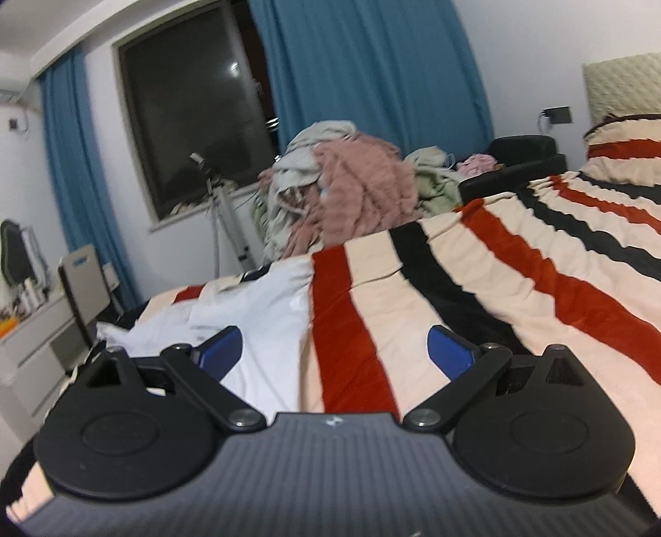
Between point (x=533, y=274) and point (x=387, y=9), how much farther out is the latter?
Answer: About 1.05 metres
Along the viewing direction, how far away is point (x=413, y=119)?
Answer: About 1.76 metres
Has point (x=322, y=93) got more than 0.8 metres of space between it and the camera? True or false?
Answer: True
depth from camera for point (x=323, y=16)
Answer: About 1.48 metres
